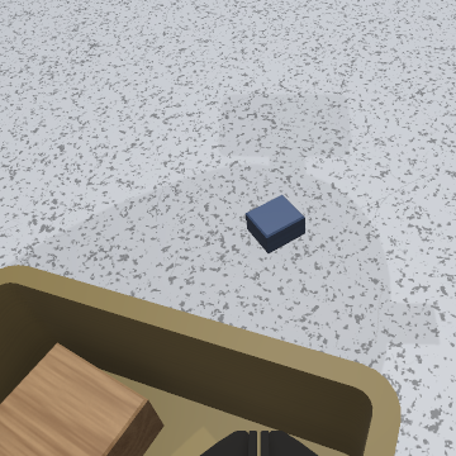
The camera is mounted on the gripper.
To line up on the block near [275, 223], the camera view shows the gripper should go up.
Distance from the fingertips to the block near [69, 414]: three inches.
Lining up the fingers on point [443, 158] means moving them four inches to the right and four inches up.
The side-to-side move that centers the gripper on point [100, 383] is two inches to the left.
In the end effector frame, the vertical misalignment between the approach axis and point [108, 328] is one inch up.
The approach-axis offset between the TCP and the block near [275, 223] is five inches.
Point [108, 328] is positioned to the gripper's left.
